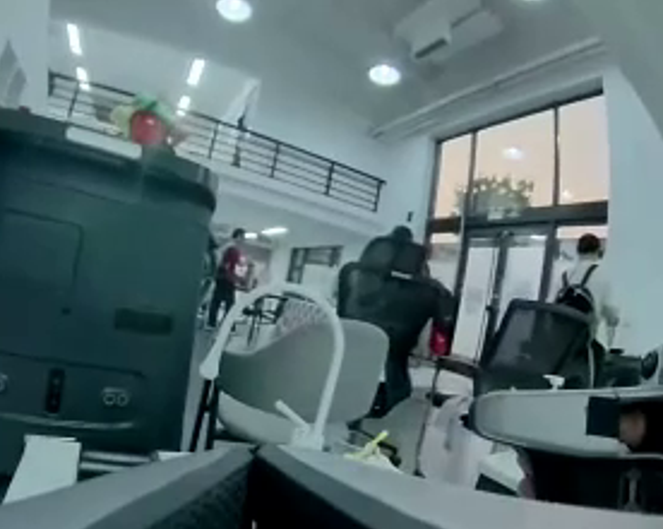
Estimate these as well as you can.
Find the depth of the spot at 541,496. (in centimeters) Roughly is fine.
The camera is 17 centimeters from the spot at 541,496.

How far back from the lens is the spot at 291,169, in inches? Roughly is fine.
That's 266 inches.

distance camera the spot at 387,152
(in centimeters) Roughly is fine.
Maybe 741 centimeters.

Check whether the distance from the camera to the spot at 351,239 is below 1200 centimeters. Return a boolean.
true

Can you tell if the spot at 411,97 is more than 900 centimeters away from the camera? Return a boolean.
false

